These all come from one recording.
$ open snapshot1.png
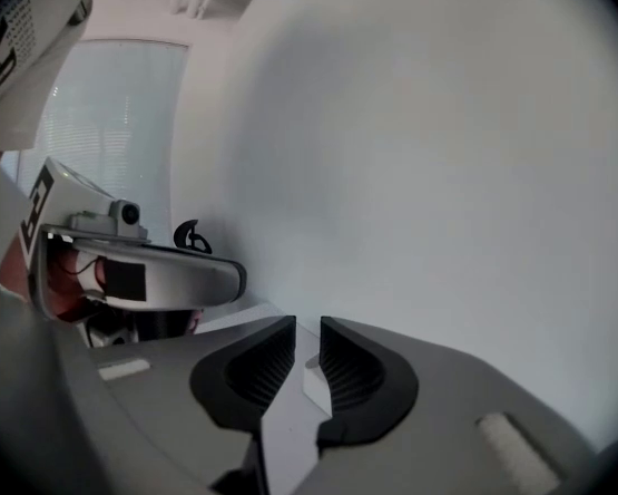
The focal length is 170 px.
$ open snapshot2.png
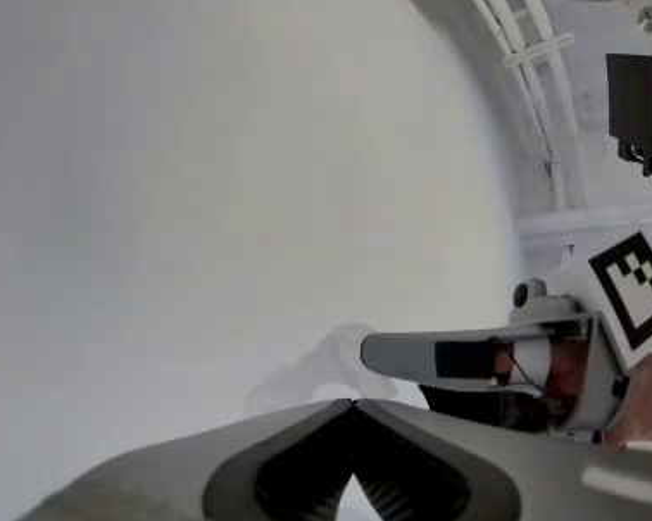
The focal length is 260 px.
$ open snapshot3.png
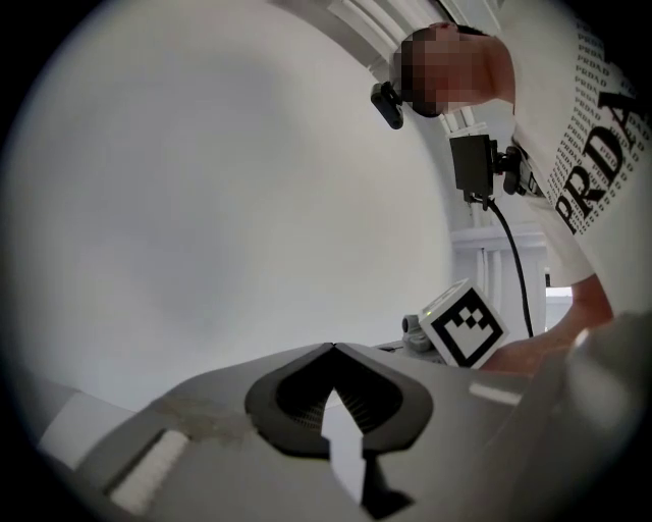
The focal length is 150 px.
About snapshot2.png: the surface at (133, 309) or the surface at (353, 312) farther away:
the surface at (353, 312)
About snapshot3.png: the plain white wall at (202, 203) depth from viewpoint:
0.237 m
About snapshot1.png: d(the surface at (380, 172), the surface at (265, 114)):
0.449 m
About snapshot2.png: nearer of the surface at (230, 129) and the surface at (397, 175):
the surface at (230, 129)
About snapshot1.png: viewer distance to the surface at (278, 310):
0.535 m
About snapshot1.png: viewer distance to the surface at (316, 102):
0.297 m
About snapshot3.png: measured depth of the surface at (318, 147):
0.405 m
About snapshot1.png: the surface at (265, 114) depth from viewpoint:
0.442 m
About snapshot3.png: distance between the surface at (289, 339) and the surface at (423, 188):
1.276 m
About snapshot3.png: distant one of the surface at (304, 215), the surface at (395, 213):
the surface at (395, 213)
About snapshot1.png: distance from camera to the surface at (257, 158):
0.512 m
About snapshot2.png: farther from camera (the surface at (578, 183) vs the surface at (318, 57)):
the surface at (578, 183)
